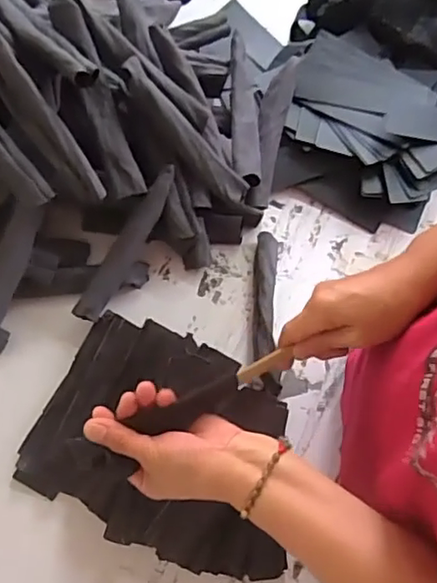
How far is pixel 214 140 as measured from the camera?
2.163ft

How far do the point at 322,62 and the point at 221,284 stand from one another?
295mm

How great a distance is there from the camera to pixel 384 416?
453 millimetres

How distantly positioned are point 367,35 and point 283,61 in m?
0.10

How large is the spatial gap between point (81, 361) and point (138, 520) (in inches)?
7.23

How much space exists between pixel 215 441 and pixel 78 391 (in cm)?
21.5

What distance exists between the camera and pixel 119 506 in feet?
1.86

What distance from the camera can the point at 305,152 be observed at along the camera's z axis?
2.380ft

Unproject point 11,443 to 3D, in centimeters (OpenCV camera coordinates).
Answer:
(-22.9, 16.7, 61.2)

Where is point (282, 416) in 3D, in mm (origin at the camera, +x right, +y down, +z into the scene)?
(71, 140, 634)

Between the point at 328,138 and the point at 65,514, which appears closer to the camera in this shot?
the point at 65,514

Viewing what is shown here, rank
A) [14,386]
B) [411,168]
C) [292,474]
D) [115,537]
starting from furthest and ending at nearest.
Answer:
[411,168]
[14,386]
[115,537]
[292,474]

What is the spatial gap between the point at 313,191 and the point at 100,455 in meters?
0.44

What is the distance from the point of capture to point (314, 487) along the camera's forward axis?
0.41 metres

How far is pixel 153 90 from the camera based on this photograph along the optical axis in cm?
61.2

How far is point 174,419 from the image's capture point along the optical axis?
463 mm

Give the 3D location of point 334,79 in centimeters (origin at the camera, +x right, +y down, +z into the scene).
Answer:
(13.8, -24.9, 74.8)

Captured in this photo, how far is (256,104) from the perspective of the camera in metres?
0.72

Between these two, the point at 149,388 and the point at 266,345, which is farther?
the point at 266,345

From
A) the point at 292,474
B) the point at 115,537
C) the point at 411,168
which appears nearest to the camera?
the point at 292,474

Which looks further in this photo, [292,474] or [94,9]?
[94,9]

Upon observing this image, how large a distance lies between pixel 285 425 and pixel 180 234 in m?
0.24

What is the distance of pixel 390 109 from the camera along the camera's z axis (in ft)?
2.41
